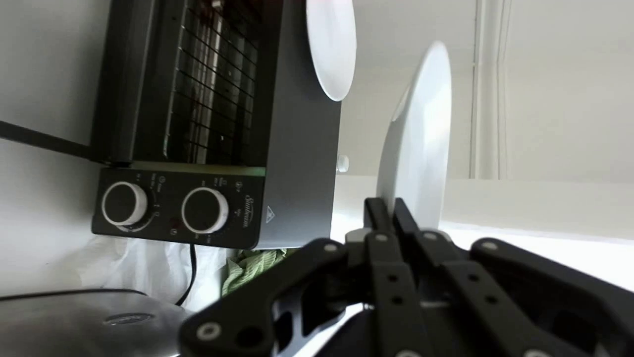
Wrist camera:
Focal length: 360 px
closest to lens, pixel 99,220 or pixel 279,302: pixel 279,302
pixel 568,31 camera distance: 980 millimeters
range to pixel 409,64: 1211 millimeters
measured depth of pixel 401,81: 1199 millimeters
distance from camera to pixel 229,325: 87 millimeters
pixel 180,230 range from camera: 349 millimeters
point-to-point distance pixel 409,64–pixel 279,302: 1232 millimeters
